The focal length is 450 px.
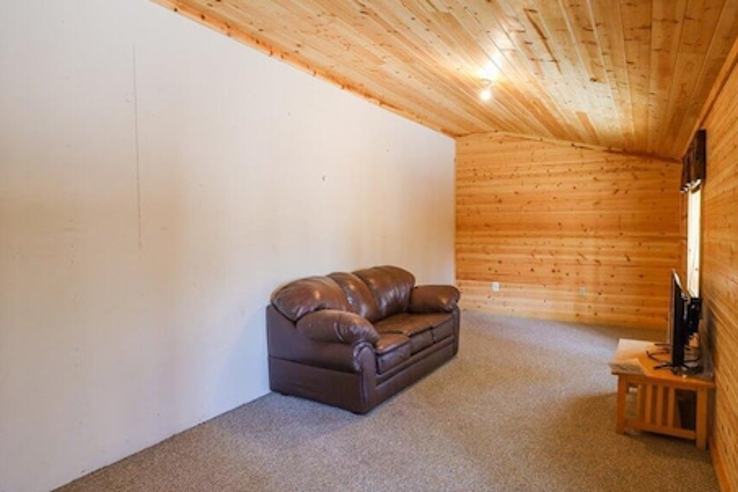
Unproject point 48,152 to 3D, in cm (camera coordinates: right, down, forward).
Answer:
(-160, -46, 223)

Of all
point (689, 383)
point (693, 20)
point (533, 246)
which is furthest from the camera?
point (533, 246)

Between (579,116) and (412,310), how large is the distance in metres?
2.55

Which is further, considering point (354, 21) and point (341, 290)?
point (341, 290)

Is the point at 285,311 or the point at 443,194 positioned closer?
the point at 285,311

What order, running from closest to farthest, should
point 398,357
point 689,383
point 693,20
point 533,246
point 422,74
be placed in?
point 693,20 < point 689,383 < point 398,357 < point 422,74 < point 533,246

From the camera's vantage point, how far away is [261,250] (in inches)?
139

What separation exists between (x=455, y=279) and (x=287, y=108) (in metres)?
4.34

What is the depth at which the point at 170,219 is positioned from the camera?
2832mm

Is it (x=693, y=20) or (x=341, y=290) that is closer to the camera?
(x=693, y=20)

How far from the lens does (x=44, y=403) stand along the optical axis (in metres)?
2.19

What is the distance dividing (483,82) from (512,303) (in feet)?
12.6

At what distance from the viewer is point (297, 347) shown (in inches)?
131

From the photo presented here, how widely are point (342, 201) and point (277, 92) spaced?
4.28ft

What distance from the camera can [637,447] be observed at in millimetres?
2638

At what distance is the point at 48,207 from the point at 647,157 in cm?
643

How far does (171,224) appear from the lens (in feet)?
9.32

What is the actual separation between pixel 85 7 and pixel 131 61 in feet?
1.05

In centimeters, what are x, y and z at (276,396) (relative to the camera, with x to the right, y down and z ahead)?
(-72, 117, 347)

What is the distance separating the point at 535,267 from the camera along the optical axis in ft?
21.7

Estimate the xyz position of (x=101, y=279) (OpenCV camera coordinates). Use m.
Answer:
(-1.47, 0.19, 2.46)

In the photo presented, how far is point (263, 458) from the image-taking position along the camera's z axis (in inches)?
99.3

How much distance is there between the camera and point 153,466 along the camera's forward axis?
244cm
